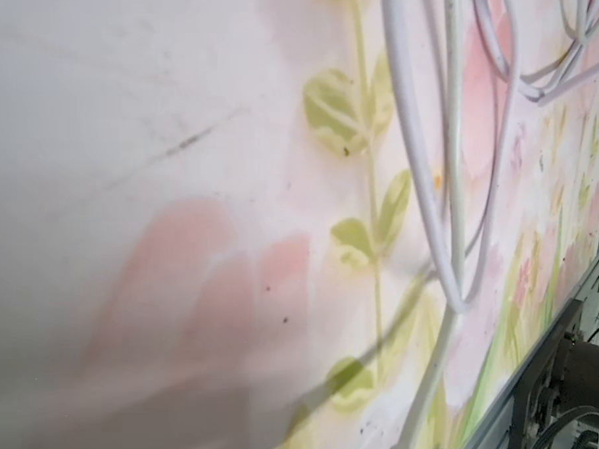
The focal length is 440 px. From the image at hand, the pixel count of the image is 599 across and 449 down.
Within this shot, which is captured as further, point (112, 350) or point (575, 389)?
point (575, 389)

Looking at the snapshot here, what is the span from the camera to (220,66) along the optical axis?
0.08 meters

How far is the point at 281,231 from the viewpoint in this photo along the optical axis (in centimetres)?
9.7

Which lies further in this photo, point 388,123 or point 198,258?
point 388,123

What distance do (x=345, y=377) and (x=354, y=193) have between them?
50mm

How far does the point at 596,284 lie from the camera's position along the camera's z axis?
54.7 centimetres

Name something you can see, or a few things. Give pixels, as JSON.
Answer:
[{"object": "cable", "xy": [421, 171]}]

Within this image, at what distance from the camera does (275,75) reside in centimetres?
8.9

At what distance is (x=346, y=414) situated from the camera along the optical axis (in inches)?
5.09

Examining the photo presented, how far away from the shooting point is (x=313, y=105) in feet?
0.32

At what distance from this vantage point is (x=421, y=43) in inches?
4.87

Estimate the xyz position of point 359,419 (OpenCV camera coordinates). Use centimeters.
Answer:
(1.9, 5.6, 13.5)

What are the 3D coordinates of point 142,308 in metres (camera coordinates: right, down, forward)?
(-0.024, 0.013, 0.078)

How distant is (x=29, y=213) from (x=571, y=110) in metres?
0.31

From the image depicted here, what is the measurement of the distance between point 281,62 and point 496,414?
0.25 m

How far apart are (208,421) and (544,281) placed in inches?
11.29

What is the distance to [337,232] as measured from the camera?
111 millimetres

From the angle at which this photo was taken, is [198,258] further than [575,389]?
No
